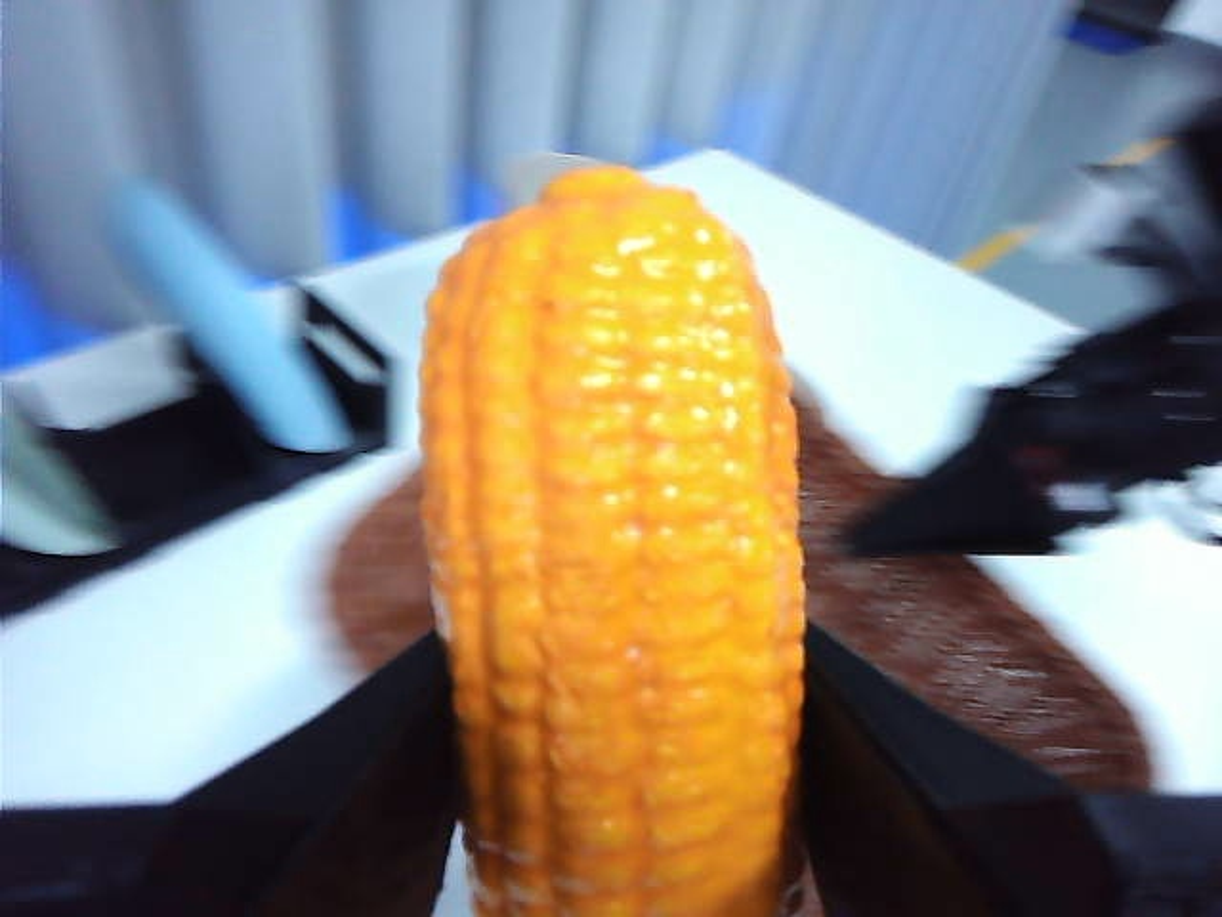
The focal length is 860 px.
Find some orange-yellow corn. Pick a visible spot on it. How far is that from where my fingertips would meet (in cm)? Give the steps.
Where the fingertips would meet: at (625, 635), depth ≈ 13.3 cm
Orange-yellow corn: at (611, 554), depth ≈ 9.1 cm
Ahead = object depth − fingertip depth = 9.1 − 13.3 = -4.2 cm
Right of the fingertips ≈ -0.1 cm
Down from the fingertips ≈ -1.7 cm
Distance = √(ahead² + right² + down²) = √((-4.2)² + (-0.1)² + (-1.7)²) = 4.5 cm
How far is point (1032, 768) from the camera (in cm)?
8.6
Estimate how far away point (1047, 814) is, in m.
0.063
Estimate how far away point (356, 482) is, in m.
0.610
